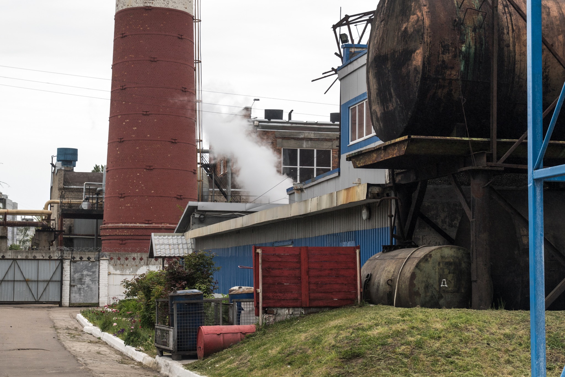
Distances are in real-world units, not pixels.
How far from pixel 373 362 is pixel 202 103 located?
31560 millimetres

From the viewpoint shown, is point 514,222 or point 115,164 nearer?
point 514,222

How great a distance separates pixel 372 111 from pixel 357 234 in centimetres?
355

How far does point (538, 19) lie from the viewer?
5.83 meters

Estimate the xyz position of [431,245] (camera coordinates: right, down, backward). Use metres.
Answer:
(2.72, 1.05, -11.93)

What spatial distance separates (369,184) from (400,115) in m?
2.09

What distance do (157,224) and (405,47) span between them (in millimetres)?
26611

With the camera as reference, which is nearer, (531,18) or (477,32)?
(531,18)

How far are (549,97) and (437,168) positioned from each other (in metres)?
2.30

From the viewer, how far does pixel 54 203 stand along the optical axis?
5378 cm

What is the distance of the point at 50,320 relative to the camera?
25.3 meters

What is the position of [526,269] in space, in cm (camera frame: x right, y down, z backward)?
(441, 147, -1175)

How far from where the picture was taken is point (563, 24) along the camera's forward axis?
11.7m

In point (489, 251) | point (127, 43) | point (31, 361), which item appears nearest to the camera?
point (489, 251)

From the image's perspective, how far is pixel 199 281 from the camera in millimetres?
17375

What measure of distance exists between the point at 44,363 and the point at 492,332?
29.2ft

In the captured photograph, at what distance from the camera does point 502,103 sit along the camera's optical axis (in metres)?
11.7

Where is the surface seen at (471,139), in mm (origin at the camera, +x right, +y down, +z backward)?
(3271, -841, -11273)

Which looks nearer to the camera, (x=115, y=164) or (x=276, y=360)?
(x=276, y=360)

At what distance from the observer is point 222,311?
1420 cm

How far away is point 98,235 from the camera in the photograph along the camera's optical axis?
51438 mm

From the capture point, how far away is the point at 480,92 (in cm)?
1164

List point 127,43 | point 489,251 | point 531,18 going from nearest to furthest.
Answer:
1. point 531,18
2. point 489,251
3. point 127,43
